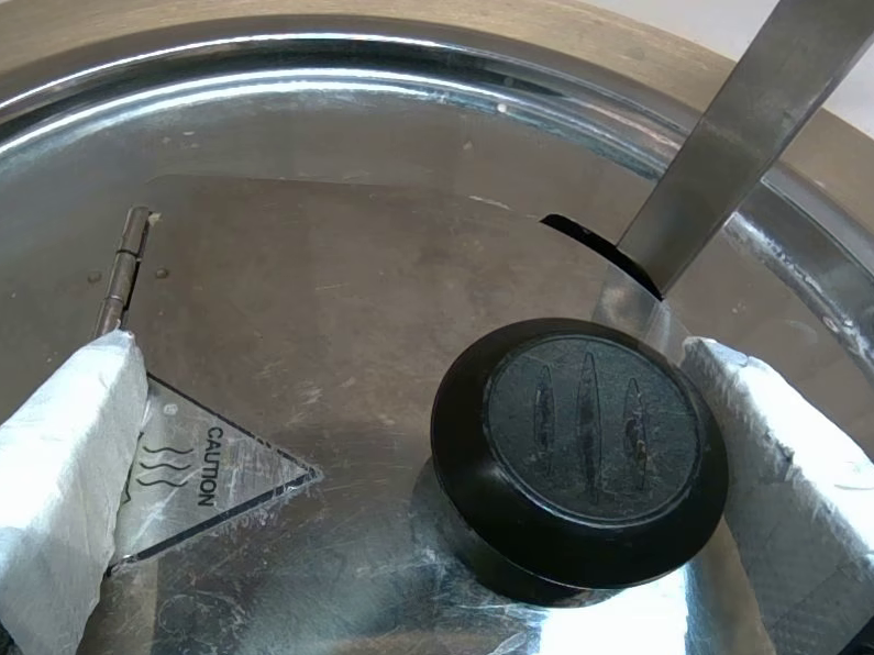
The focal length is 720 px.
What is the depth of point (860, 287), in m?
0.16
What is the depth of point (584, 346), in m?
0.12
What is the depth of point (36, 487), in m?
0.10
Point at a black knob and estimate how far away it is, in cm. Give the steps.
Pixel: (573, 426)
Opposite edges: (534, 320), (622, 586)
Span in the image = √((622 - 534)² + (586 - 320)²) = 280 px
Real span ≈ 4.3 cm
Depth = focal length × real span / span in the image = 720 × 4.3 / 280 = 11.1 cm
